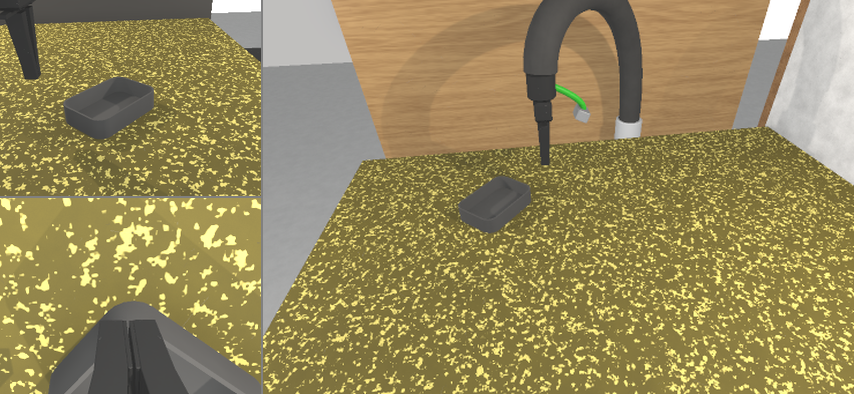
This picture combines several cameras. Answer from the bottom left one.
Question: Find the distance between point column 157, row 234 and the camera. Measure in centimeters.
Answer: The depth is 21.1 centimeters.

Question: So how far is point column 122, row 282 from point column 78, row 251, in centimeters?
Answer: 3.7 centimeters or so.

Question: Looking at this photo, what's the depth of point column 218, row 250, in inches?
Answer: It's about 8.8 inches away.

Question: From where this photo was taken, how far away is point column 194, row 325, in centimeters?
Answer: 25.2 centimeters or so.

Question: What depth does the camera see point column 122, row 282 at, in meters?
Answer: Roughly 0.226 meters.

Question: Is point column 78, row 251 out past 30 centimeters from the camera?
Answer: No.

